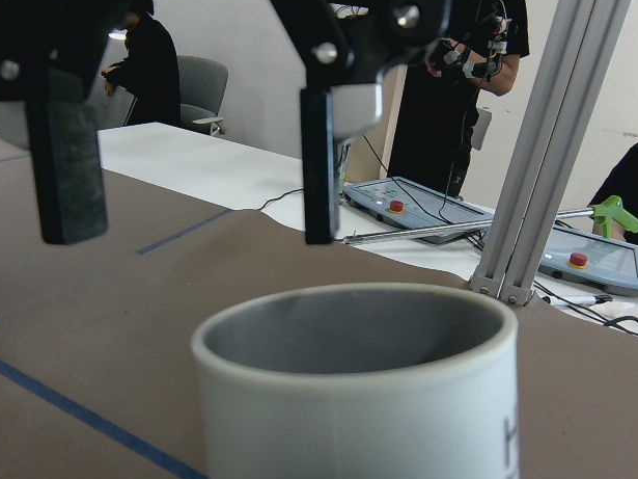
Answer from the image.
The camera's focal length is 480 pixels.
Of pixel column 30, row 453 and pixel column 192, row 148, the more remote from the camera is pixel column 192, row 148.
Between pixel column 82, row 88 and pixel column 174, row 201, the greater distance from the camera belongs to pixel column 174, row 201.
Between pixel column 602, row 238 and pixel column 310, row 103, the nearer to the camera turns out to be pixel column 310, row 103.
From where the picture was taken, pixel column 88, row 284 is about 19.7 in away.
